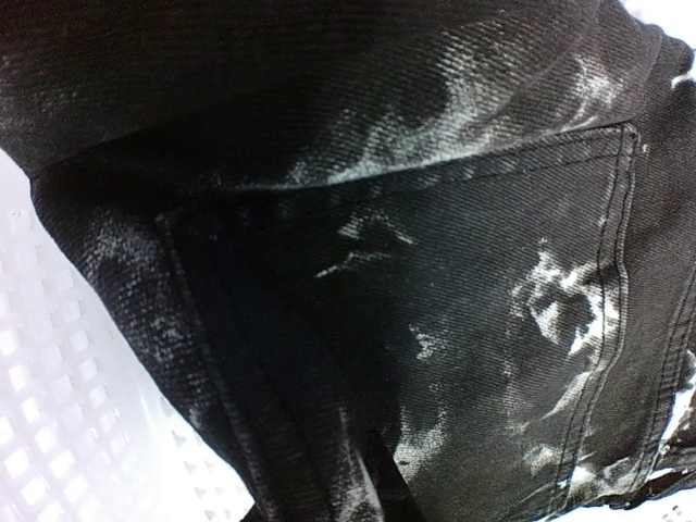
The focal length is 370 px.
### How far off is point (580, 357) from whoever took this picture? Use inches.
4.0 inches

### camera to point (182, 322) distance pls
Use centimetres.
6.0 centimetres

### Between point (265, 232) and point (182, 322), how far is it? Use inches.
1.2 inches

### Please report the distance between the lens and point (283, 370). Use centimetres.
6.5 centimetres

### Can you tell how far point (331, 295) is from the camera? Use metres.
0.089 metres

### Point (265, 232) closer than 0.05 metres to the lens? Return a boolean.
False

